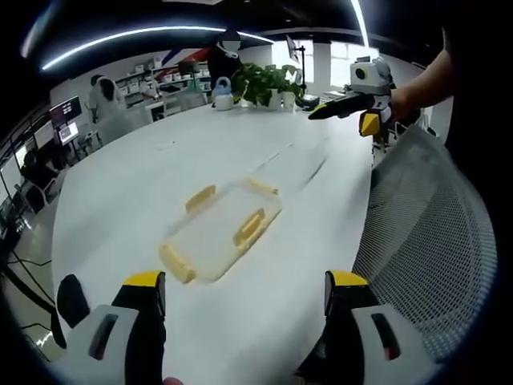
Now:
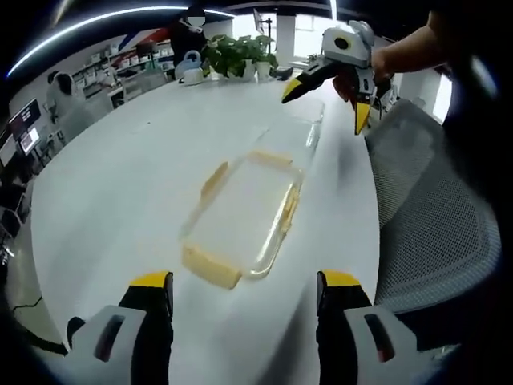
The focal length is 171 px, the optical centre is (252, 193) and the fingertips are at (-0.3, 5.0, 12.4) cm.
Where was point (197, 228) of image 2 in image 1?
[177, 235]
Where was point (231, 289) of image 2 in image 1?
[185, 284]
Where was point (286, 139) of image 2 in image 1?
[284, 170]
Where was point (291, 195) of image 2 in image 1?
[253, 219]
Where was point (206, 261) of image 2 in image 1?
[173, 257]
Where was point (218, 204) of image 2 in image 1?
[198, 222]
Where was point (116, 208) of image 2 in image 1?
[127, 208]
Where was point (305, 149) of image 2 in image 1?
[298, 182]
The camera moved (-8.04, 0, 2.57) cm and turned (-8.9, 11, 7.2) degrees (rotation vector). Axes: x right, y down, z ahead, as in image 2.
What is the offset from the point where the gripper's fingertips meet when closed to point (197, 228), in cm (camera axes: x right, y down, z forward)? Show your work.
In image 1: (177, 235)
Lens distortion: too large to triangulate
Estimated depth: about 18.9 cm
Right of the camera: about -6.4 cm
Down from the camera: about 4.1 cm
From the fingertips = (right, down, depth) - fingertips = (-6.4, 4.1, 18.9) - (-0.3, 5.0, 12.4) = (-6.1, -0.9, 6.5) cm
Is that point where the fingertips would close? no
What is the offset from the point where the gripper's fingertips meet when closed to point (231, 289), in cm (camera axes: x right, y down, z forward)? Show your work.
In image 1: (185, 284)
Lens distortion: too large to triangulate
Estimated depth: about 14.4 cm
Right of the camera: about -2.0 cm
Down from the camera: about 9.2 cm
From the fingertips = (right, down, depth) - fingertips = (-2.0, 9.2, 14.4) - (-0.3, 5.0, 12.4) = (-1.7, 4.2, 2.0) cm
Is that point where the fingertips would close? no
